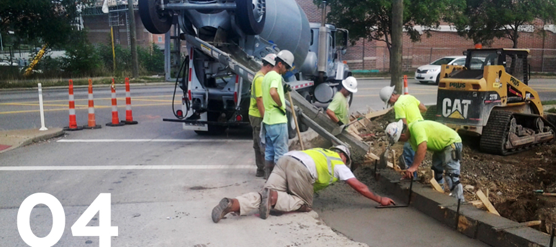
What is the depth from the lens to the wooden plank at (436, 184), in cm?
633.6
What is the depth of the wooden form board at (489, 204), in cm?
564.5
